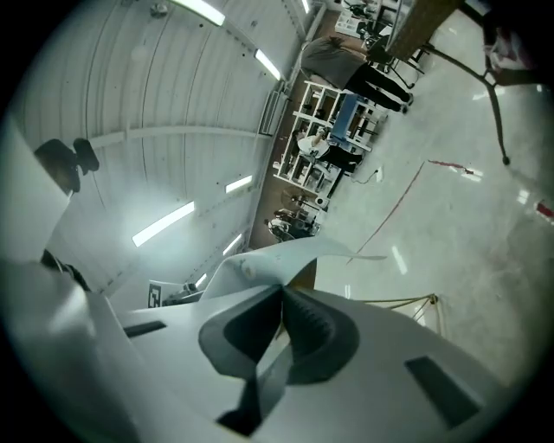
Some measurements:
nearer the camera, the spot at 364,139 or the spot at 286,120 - the spot at 364,139
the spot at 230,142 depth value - 2.79 m
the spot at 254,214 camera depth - 5.98 m
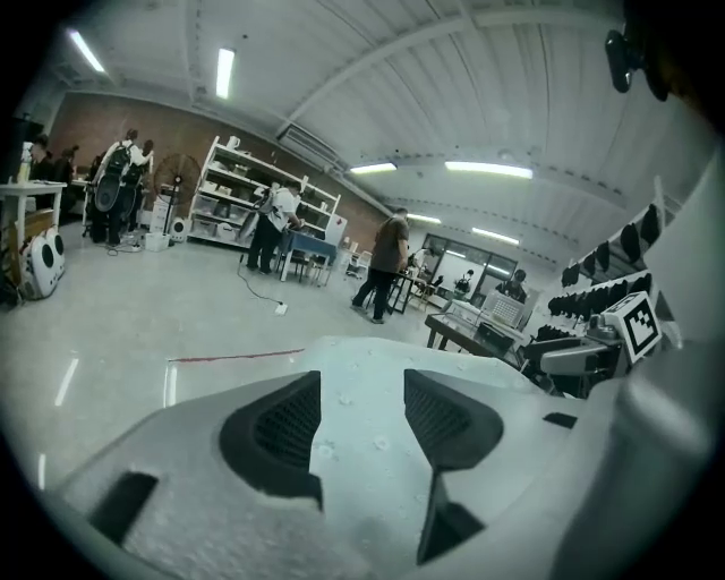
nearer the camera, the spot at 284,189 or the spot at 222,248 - the spot at 284,189
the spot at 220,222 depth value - 2.64 m
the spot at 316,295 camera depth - 2.55 m
